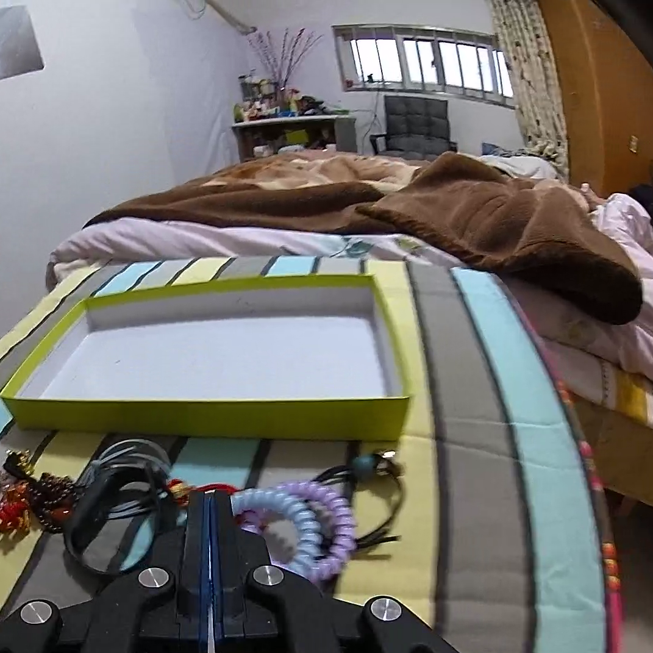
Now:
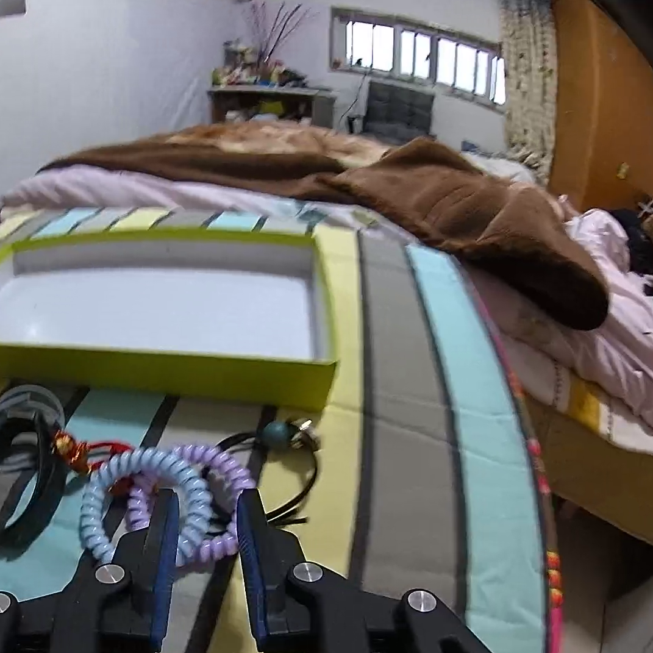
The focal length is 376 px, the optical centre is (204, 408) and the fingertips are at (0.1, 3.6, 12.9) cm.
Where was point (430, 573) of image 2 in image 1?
[502, 574]
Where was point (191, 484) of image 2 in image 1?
[299, 516]
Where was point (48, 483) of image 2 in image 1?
[162, 526]
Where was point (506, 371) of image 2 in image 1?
[555, 381]
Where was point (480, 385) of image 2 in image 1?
[533, 397]
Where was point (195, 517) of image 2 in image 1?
[306, 544]
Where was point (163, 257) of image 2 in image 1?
[232, 308]
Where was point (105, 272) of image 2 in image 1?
[179, 325]
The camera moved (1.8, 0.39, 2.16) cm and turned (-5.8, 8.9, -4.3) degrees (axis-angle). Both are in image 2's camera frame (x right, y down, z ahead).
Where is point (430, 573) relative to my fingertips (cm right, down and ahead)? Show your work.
Same point in image 1: (502, 574)
Lens distortion: too large to triangulate
Estimated depth ≈ 12.5 cm
Right of the camera ≈ 9.4 cm
Down from the camera ≈ 6.9 cm
From the fingertips = (right, down, depth) - fingertips = (9.4, 6.9, 12.5) - (0.1, 3.6, 12.9) = (9.3, 3.3, -0.4) cm
Between the fingers? no
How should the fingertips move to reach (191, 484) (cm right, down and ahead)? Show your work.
Same point in image 1: (299, 516)
Lens distortion: too large to triangulate
Estimated depth ≈ 14.0 cm
Right of the camera = (x - centre x) · depth / focal length = (191 - 204) · 14.0 / 376 = -0.5 cm
Down from the camera = (y - centre y) · depth / focal length = (484 - 408) · 14.0 / 376 = 2.8 cm
From the fingertips = (right, down, depth) - fingertips = (-0.5, 2.8, 14.0) - (0.1, 3.6, 12.9) = (-0.6, -0.8, 1.1) cm
Between the fingers? maybe
